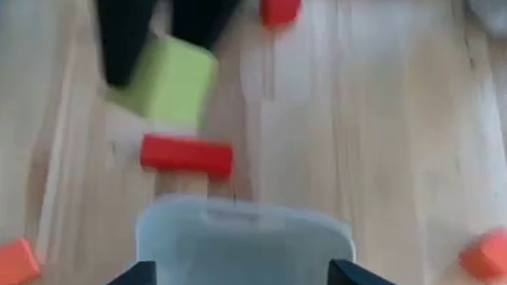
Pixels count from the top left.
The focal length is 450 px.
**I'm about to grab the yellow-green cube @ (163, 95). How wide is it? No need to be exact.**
around 29 millimeters

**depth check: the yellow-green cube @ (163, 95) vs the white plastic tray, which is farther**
the white plastic tray

